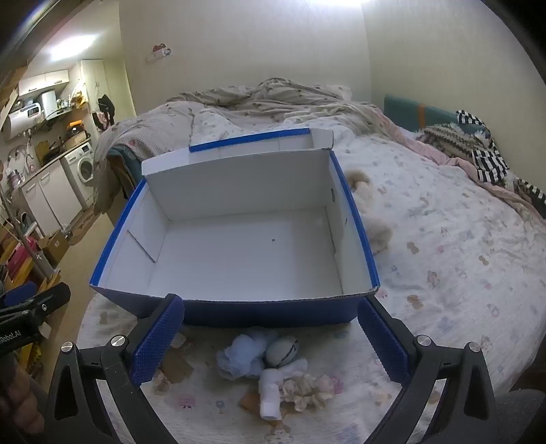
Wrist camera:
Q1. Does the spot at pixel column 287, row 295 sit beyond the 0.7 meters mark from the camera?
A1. no

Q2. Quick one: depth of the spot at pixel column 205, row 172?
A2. I'd estimate 0.331 meters.

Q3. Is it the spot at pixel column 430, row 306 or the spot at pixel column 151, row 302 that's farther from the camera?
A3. The spot at pixel column 430, row 306 is the more distant one.

